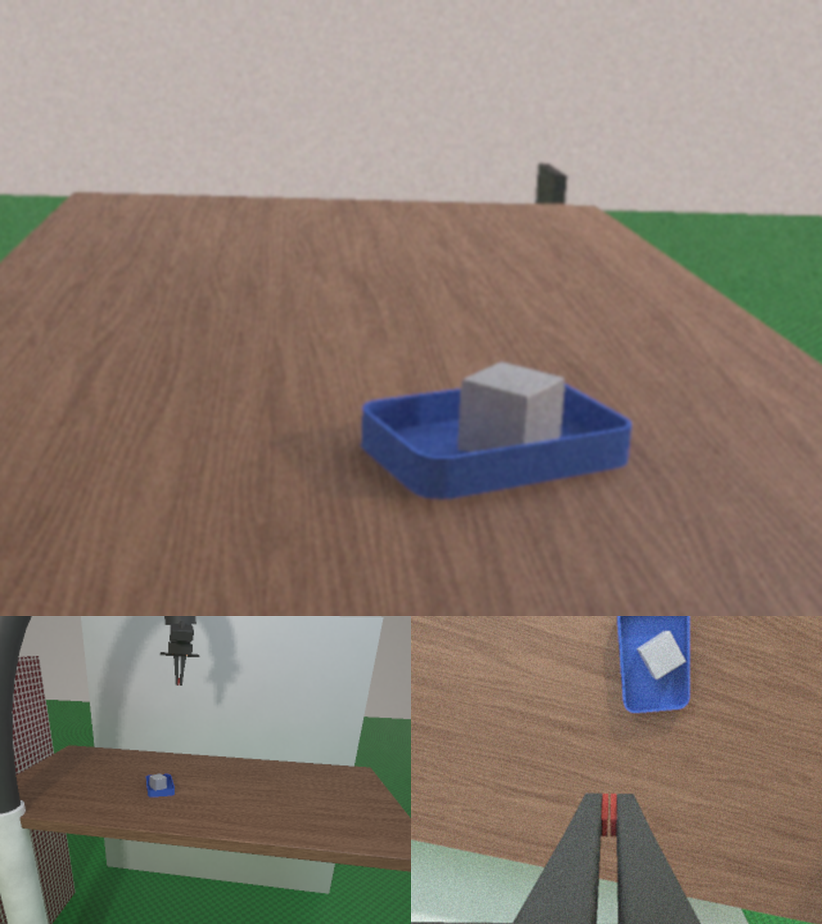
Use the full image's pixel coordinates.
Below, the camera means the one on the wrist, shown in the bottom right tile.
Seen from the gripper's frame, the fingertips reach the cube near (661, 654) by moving 4.8 cm right, 4.1 cm up and 23.8 cm forward.
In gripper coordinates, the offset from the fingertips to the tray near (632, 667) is 2.4 cm right, 2.6 cm up and 27.1 cm forward.
